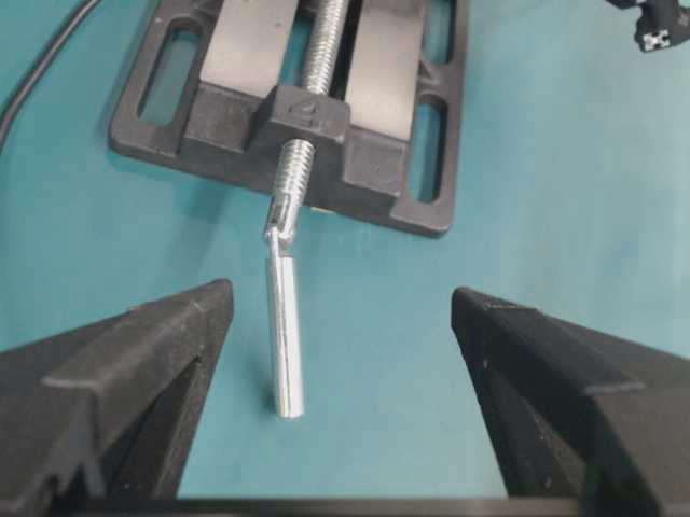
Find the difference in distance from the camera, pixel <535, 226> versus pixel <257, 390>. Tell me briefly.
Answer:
7 centimeters farther.
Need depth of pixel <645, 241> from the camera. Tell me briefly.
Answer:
Around 36 centimeters.
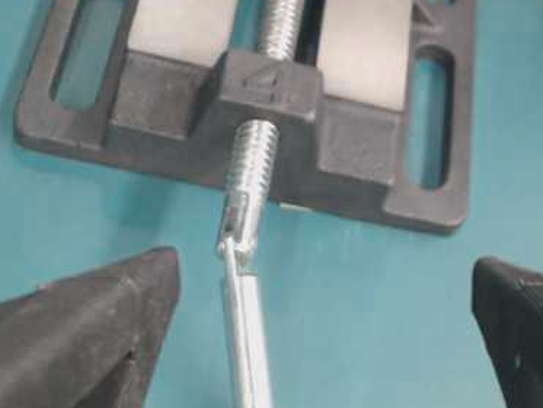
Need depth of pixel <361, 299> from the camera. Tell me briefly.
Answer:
Around 31 centimeters.
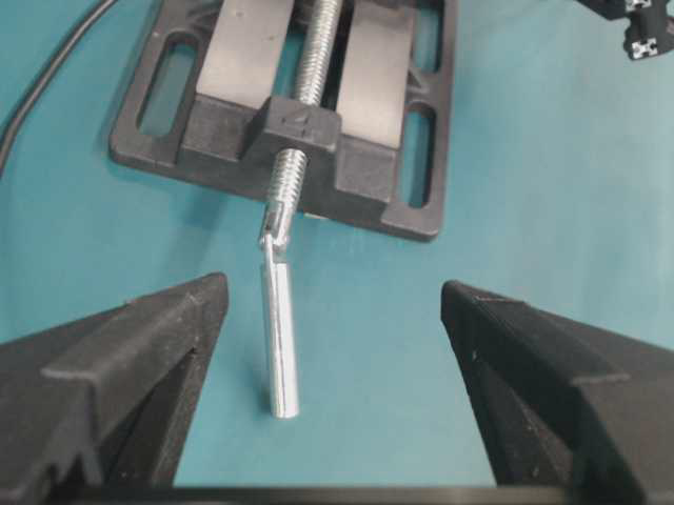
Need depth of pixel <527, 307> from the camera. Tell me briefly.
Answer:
Around 13 centimeters.
